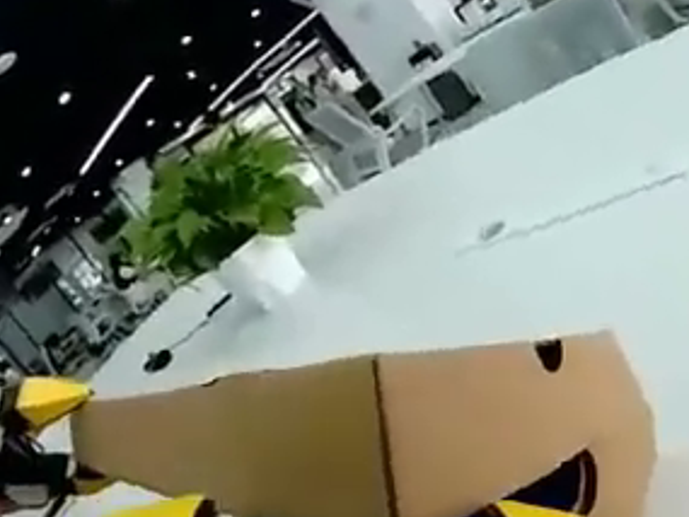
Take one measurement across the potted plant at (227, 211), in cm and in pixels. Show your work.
Actual size ≈ 26.2 cm
Edge pixels: (209, 271), (253, 130)
Size in pixels = sqrt((253 - 209)^2 + (271 - 130)^2) = 148 px
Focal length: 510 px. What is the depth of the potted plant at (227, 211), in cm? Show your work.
Distance = focal length * actual size / size in pixels = 510 * 26.2 / 148 = 90.3 cm
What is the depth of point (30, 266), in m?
5.212
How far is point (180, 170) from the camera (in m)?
0.852
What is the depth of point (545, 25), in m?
1.090
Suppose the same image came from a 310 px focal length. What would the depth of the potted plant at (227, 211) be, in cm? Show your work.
Distance = focal length * actual size / size in pixels = 310 * 26.2 / 148 = 54.9 cm
